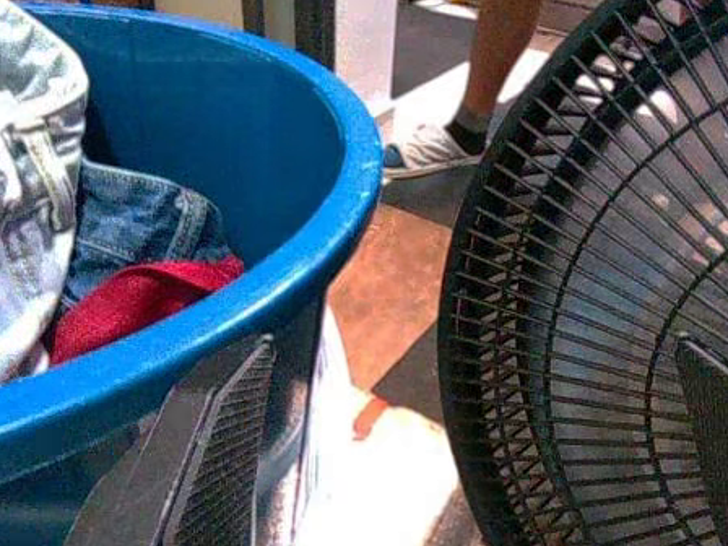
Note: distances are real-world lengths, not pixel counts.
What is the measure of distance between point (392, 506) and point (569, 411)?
0.229m

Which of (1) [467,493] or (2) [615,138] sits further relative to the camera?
(1) [467,493]

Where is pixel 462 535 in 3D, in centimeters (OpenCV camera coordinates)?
(7.5, 19.9, 50.1)

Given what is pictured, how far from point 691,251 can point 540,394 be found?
0.280ft

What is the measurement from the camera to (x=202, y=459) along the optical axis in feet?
0.266

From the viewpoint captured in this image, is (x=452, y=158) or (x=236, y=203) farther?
(x=452, y=158)

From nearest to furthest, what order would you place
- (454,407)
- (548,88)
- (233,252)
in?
(548,88)
(454,407)
(233,252)

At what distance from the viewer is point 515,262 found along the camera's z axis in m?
0.260

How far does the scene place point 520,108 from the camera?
0.239 meters

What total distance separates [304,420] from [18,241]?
15.7 cm

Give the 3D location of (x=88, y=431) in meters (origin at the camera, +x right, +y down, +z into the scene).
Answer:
(-0.052, 0.030, 0.129)

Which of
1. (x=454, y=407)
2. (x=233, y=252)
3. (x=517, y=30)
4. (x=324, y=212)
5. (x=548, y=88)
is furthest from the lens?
(x=517, y=30)

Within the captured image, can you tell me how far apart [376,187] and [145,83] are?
0.196 meters

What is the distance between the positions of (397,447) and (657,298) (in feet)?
1.017

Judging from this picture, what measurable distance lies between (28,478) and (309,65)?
0.700 ft

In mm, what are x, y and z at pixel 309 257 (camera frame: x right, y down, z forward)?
(-14, -4, 171)

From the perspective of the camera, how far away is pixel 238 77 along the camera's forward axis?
0.321m

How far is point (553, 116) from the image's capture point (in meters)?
0.234

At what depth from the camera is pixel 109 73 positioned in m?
0.354

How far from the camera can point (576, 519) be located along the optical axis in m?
0.268

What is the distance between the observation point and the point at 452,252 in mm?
270

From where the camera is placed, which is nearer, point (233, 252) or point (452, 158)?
point (233, 252)

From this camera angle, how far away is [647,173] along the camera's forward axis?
222 millimetres
